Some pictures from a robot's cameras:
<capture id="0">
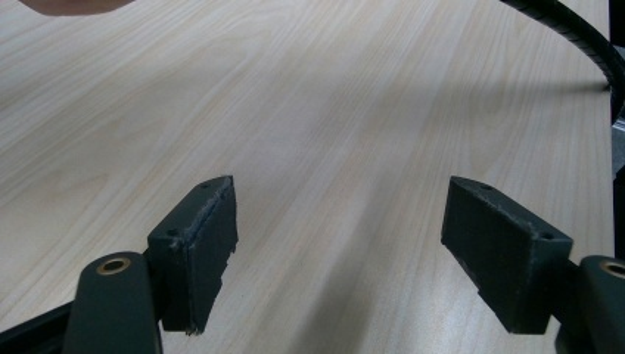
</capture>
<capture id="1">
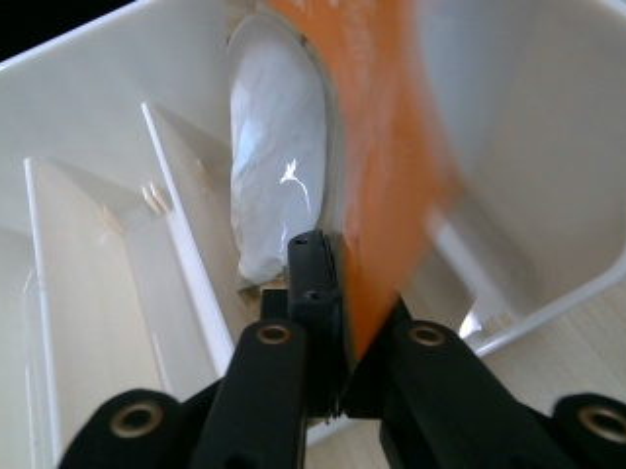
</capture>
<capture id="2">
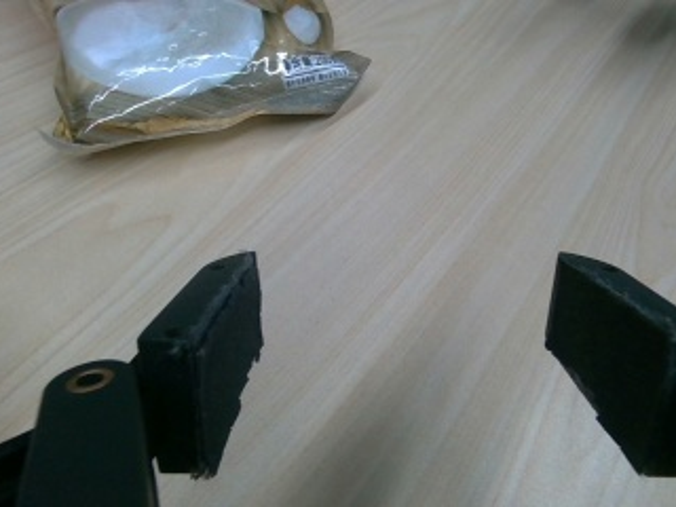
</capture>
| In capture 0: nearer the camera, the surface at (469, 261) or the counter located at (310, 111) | The surface at (469, 261). |
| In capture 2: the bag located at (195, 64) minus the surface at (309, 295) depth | 0.034 metres. |
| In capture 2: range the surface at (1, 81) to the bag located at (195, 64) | 0.100 metres. |
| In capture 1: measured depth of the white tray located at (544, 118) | 0.136 metres. |
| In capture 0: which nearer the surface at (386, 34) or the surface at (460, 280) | The surface at (460, 280). |
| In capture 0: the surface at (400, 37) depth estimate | 0.237 metres. |
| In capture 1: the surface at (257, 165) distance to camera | 0.110 metres. |
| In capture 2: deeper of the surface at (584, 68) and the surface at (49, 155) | The surface at (584, 68). |
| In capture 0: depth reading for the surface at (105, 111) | 0.182 metres. |
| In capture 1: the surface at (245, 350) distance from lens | 0.066 metres. |
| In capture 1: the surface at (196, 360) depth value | 0.169 metres. |
